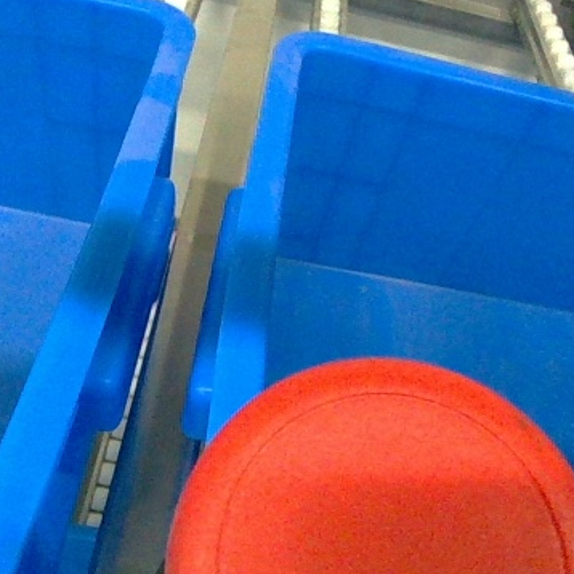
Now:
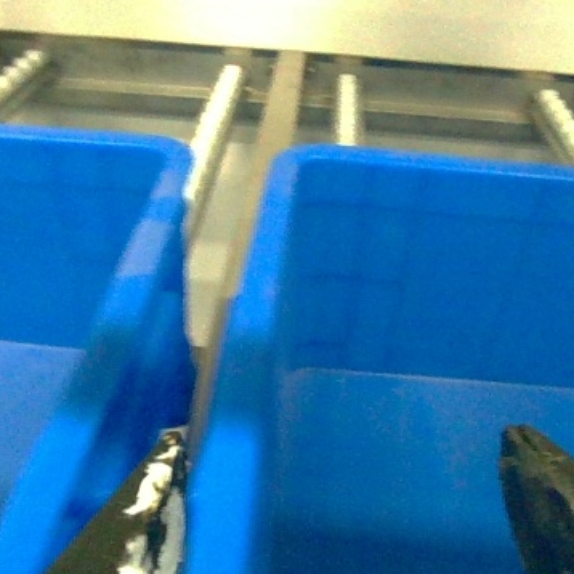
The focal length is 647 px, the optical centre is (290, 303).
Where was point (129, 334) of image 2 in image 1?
[133, 222]
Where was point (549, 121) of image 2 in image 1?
[533, 23]
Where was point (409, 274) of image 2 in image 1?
[393, 179]
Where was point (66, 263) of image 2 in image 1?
[41, 126]
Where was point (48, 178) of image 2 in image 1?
[30, 31]
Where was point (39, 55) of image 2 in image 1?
out of view
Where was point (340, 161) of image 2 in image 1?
[345, 54]
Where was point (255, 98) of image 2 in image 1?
out of view
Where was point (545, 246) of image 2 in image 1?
[528, 167]
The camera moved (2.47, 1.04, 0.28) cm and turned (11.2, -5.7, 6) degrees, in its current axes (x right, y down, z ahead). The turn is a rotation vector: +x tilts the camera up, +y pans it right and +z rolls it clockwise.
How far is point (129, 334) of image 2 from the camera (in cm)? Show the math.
Same point in image 1: (133, 222)
Lens distortion: small
With the camera's turn undone = (133, 222) rotated by (-11.2, 5.7, -6) degrees = (199, 362)
Parallax in x = 199 - 129 = 70 px
Pixels from centre = 199 - 290 = -91 px
Depth = (focal length * move right - pixels from centre * move ahead) / parallax = (647 * 2.47 - (-91) * 0.28) / 70 = (1598.09 - (-25.48)) / 70 = 1623.57 / 70 = 23.2 cm
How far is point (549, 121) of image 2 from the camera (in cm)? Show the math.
Same point in image 1: (533, 23)
Lens distortion: small
With the camera's turn undone = (533, 23) rotated by (-11.2, 5.7, -6) degrees = (566, 129)
Parallax in x = 566 - 549 = 17 px
Pixels from centre = 566 - 290 = 276 px
Depth = (focal length * move right - pixels from centre * move ahead) / parallax = (647 * 2.47 - 276 * 0.28) / 17 = (1598.09 - 77.28) / 17 = 1520.81 / 17 = 89.5 cm
